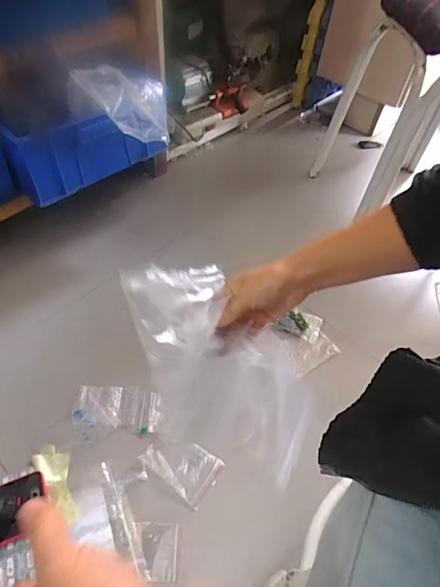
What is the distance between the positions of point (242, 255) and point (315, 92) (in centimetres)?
62.9

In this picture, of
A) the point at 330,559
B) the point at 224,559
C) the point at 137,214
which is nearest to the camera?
the point at 330,559

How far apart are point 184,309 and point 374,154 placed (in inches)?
40.20

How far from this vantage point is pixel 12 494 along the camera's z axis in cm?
54.5

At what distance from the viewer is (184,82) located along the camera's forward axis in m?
1.08

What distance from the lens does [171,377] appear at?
0.46 meters

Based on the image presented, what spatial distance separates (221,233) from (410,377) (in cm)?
87.1

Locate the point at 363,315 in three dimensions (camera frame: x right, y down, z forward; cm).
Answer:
(28.9, 4.4, 82.5)

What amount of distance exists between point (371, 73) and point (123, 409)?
1.05 m

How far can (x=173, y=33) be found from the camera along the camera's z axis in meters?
1.04

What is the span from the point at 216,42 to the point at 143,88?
1.667 feet

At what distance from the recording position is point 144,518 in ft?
1.91

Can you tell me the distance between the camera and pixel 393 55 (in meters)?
1.04

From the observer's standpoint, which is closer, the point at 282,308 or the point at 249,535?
the point at 282,308

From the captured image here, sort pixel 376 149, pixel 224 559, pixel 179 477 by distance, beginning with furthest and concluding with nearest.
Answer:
1. pixel 376 149
2. pixel 179 477
3. pixel 224 559

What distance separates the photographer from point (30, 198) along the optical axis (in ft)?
2.69

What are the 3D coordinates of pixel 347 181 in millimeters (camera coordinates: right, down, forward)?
(383, -336, 1222)

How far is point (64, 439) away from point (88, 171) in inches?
20.52

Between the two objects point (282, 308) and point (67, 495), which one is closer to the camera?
point (282, 308)

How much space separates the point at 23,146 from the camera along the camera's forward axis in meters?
0.74

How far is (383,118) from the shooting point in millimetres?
1230

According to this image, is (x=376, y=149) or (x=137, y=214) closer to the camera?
(x=137, y=214)

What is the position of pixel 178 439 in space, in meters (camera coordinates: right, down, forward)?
(-0.066, 0.236, 0.659)
